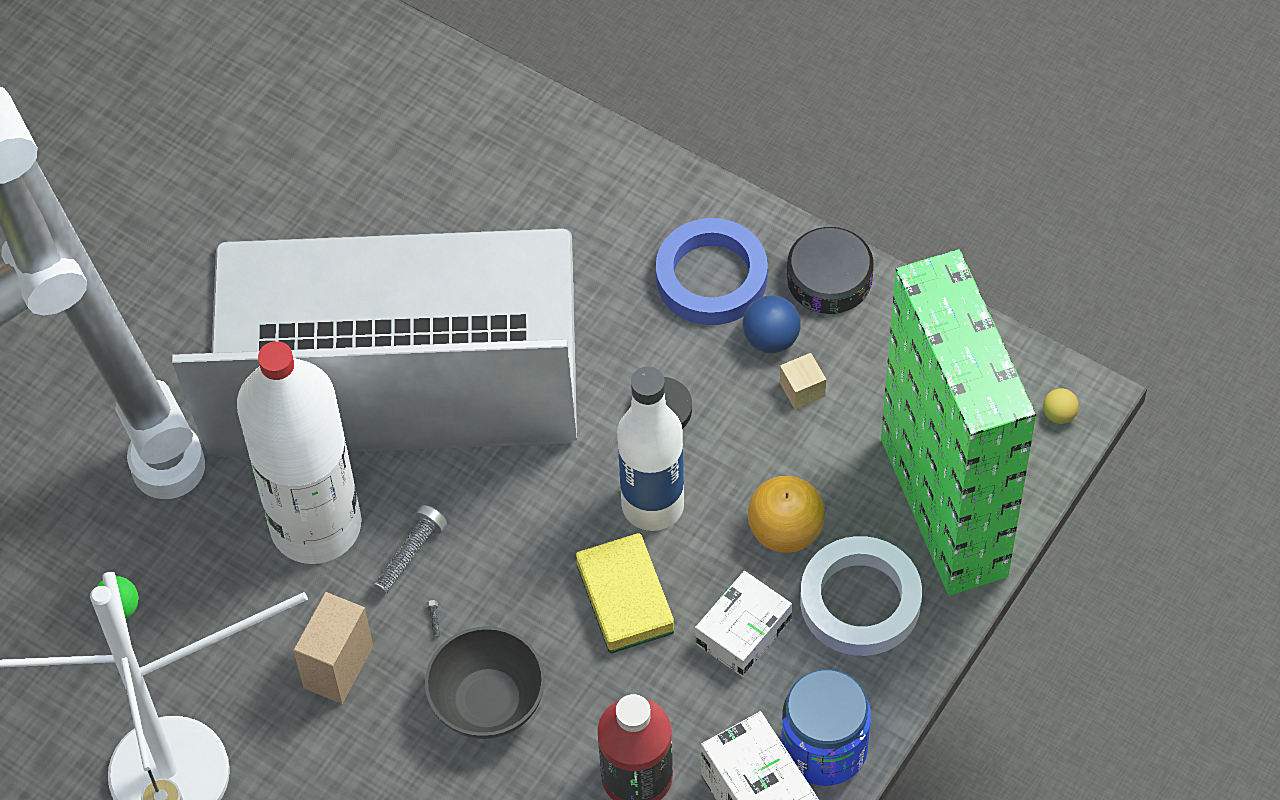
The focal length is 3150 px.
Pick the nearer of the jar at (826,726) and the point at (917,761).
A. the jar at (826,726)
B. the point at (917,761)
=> A. the jar at (826,726)
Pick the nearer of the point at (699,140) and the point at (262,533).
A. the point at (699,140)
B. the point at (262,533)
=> B. the point at (262,533)
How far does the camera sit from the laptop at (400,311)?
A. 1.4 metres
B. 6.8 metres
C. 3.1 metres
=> C. 3.1 metres
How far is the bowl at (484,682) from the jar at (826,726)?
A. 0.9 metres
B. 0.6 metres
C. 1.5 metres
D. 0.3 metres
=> D. 0.3 metres
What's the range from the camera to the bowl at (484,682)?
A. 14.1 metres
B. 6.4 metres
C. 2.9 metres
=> C. 2.9 metres
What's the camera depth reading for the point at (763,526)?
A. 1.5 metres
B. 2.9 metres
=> B. 2.9 metres
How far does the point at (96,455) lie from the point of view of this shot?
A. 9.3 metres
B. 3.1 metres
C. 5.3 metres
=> B. 3.1 metres
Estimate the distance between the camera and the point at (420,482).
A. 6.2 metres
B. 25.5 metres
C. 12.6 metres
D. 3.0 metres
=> D. 3.0 metres
